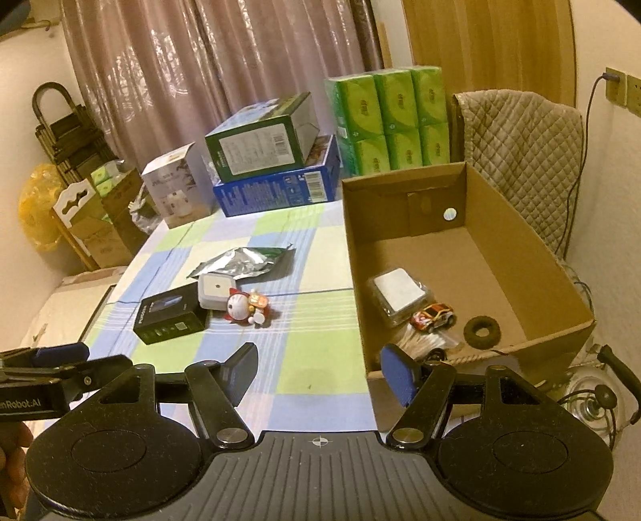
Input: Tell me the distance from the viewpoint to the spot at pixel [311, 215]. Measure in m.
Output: 0.63m
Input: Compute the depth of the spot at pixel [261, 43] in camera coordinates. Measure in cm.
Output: 115cm
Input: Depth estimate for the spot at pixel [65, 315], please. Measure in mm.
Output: 1048mm
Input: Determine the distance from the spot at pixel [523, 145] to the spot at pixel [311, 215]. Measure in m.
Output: 0.58m
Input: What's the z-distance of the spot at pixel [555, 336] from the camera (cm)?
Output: 18cm
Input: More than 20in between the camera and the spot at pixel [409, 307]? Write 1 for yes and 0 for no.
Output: 0
